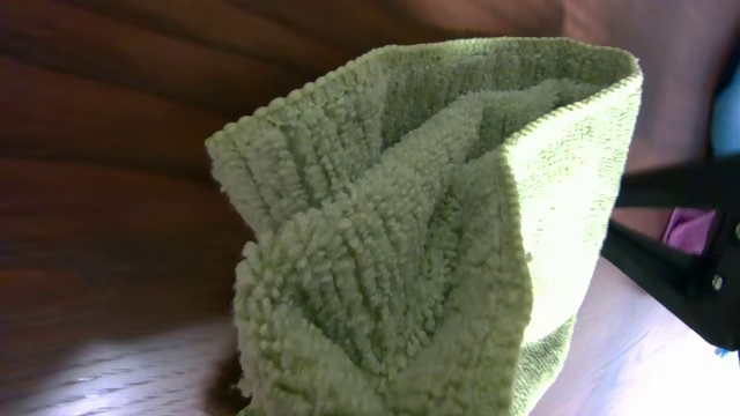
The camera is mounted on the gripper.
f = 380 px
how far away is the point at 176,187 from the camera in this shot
7.6 centimetres

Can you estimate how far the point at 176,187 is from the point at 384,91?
5.1 centimetres

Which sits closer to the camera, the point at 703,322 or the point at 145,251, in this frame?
the point at 145,251

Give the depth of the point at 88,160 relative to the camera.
6.6 centimetres

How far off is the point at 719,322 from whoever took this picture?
13.8 centimetres

